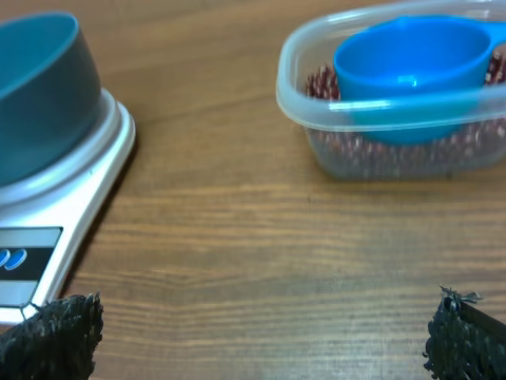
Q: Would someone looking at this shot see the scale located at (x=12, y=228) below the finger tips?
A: No.
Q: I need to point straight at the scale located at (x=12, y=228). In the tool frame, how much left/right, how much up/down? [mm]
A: Go 186 mm left and 56 mm down.
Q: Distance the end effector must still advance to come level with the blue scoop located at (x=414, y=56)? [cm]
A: The blue scoop located at (x=414, y=56): 17.8 cm.
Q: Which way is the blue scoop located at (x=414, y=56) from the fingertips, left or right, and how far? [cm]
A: 9.8 cm right, more or less.
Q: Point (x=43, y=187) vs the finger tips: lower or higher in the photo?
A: Point (x=43, y=187) is higher in the photo.
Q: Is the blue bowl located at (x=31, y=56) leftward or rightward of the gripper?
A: That's left.
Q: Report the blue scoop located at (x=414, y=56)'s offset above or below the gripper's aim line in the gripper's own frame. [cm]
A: Shift 5.7 cm up.
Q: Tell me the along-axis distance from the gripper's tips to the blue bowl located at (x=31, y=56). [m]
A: I'd say 0.264 m.
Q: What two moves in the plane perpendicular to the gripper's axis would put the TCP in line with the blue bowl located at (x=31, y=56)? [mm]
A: Move 224 mm left and 52 mm up.
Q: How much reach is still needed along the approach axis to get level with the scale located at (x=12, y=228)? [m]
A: Approx. 0.136 m.
